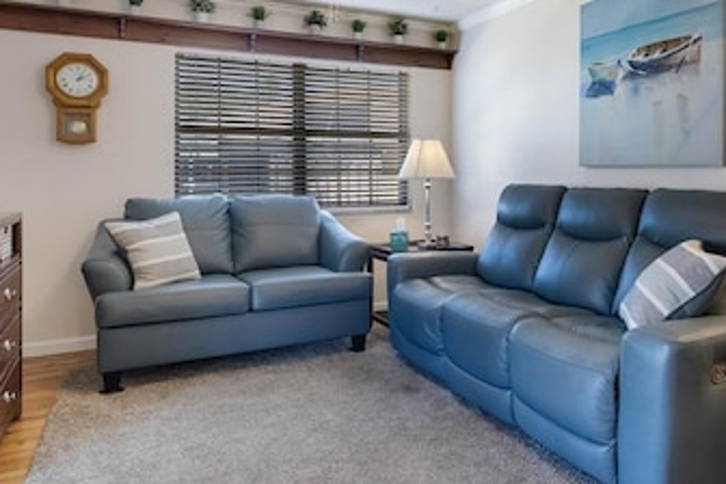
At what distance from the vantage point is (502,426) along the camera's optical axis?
2832 mm

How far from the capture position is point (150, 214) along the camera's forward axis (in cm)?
415

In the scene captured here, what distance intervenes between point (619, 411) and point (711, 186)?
1.39m

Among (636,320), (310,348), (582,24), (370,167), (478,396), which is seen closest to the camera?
(636,320)

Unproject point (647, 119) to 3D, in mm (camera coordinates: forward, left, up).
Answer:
(3105, -1511, 647)

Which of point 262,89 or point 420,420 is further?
point 262,89

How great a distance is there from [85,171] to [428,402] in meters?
2.71

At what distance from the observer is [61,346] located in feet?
14.4

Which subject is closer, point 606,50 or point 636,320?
point 636,320

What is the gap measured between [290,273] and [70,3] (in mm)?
2191

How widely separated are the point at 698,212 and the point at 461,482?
1.51m

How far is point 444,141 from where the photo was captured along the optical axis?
5241 millimetres

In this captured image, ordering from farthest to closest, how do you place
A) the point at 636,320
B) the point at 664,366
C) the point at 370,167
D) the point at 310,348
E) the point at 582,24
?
1. the point at 370,167
2. the point at 310,348
3. the point at 582,24
4. the point at 636,320
5. the point at 664,366

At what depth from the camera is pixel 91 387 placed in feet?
11.9

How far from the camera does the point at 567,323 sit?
2619mm

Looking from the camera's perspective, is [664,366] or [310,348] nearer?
[664,366]

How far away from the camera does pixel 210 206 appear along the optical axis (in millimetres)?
4287

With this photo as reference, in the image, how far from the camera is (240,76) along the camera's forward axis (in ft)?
15.3

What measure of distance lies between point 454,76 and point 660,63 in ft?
7.58

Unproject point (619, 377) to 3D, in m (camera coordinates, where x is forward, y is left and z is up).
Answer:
(2.08, -0.88, -0.46)

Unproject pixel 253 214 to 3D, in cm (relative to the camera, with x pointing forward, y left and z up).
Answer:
(436, 70, 20)

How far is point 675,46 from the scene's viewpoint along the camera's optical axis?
2.90 meters

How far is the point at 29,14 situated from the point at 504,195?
10.3ft
